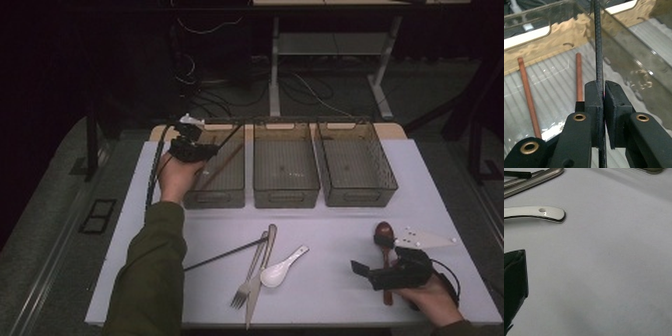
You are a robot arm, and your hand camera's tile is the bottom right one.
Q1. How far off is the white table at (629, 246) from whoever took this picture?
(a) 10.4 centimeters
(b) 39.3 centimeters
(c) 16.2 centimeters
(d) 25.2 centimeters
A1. (c)

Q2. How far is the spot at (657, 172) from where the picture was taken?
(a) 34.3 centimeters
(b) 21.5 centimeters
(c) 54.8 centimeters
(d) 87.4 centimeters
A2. (b)

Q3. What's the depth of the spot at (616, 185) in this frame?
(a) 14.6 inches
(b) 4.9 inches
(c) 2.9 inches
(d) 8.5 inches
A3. (d)

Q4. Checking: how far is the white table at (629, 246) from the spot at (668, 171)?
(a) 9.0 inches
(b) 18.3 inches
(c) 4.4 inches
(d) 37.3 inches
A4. (c)

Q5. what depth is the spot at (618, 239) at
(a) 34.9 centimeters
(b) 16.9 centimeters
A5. (b)

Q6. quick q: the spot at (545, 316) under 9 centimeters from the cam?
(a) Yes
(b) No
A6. (b)

